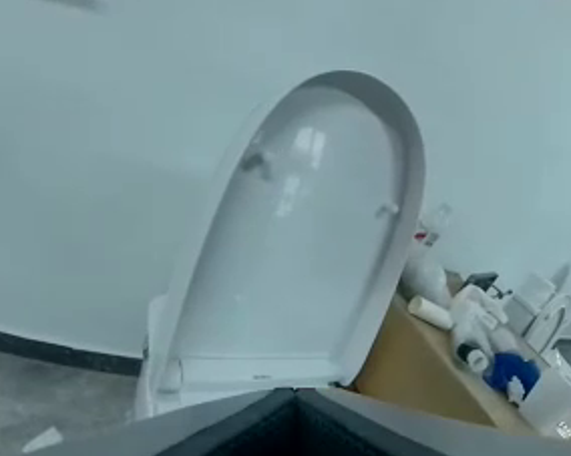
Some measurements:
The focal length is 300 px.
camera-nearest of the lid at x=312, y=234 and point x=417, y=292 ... the lid at x=312, y=234
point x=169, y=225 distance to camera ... 653 millimeters
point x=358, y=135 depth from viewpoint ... 446 millimeters
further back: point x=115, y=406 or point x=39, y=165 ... point x=115, y=406
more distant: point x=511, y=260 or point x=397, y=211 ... point x=511, y=260
